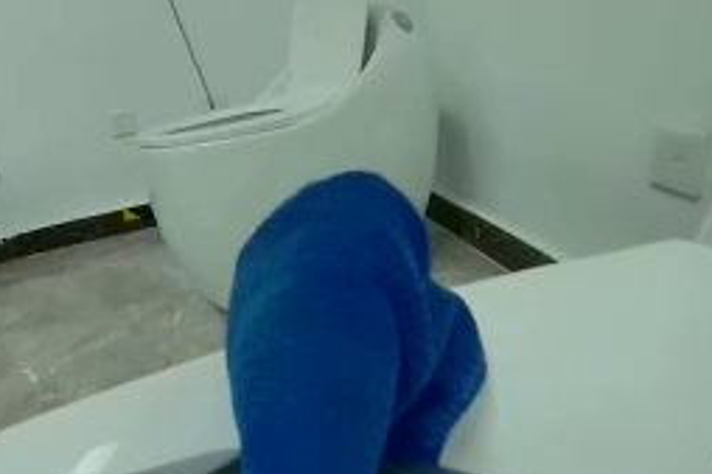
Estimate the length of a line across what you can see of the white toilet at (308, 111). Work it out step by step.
Real span ≈ 61.8 cm
Opposite edges: (150, 191), (423, 54)
Apparent span = √((423 - 150)² + (191 - 54)²) = 305 px
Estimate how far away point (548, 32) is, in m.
0.677
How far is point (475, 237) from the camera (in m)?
1.092
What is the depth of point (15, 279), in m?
1.313
